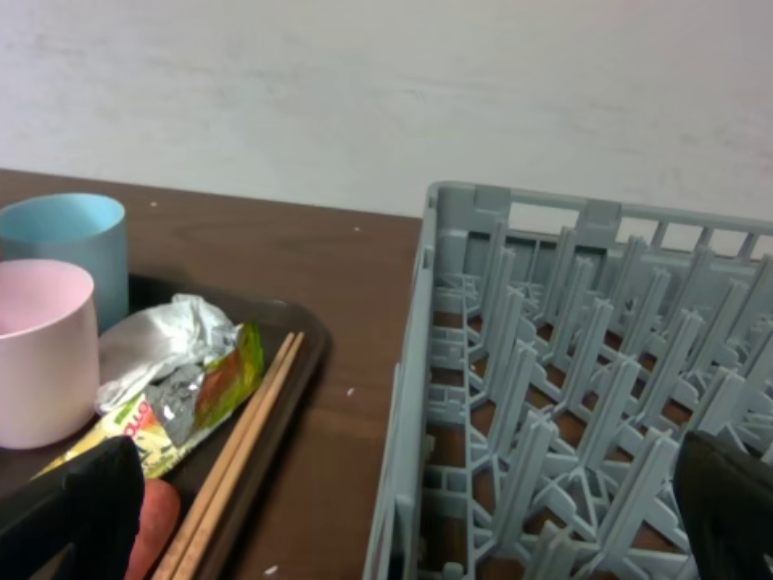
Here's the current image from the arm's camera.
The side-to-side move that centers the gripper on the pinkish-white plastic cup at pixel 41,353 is 7 inches to the left.
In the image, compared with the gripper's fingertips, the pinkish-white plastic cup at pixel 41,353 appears higher.
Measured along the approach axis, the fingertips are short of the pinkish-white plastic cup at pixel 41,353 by 6 inches.
